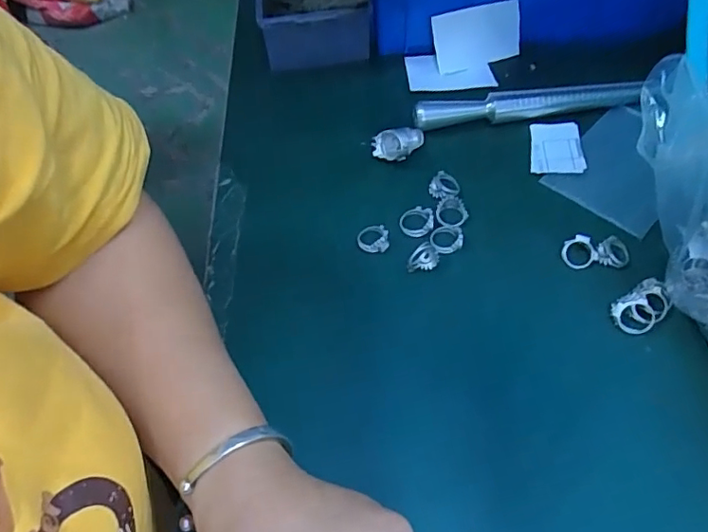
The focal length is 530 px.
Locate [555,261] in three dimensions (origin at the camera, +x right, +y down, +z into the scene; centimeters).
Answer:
(13.5, -0.3, 35.4)

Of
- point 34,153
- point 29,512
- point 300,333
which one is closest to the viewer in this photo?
point 29,512

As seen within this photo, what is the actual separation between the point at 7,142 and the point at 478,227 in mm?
285

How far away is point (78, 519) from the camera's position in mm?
172

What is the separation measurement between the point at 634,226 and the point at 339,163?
21.6 cm

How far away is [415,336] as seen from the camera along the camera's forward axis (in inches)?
13.12

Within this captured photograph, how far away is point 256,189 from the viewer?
40.5cm

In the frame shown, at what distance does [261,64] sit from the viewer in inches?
18.55

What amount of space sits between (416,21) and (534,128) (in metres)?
0.132

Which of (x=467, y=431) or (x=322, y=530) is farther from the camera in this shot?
(x=467, y=431)

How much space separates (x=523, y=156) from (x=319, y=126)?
0.542 feet

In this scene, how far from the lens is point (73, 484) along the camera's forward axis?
0.572 ft

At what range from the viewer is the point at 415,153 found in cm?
40.8

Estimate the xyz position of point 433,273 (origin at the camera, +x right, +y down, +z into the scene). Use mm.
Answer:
(53, 5, 353)

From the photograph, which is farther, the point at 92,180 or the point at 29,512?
the point at 92,180

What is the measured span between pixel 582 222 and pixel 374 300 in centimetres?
15.2

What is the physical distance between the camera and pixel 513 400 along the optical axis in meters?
0.308

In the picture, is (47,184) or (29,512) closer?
(29,512)

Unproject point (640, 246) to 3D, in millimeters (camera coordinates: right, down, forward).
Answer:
(191, -13, 354)

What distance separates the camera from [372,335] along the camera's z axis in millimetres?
337

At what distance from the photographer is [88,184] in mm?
220

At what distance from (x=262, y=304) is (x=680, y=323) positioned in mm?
261

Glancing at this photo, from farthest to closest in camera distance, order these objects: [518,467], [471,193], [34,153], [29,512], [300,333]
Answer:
[471,193], [300,333], [518,467], [34,153], [29,512]
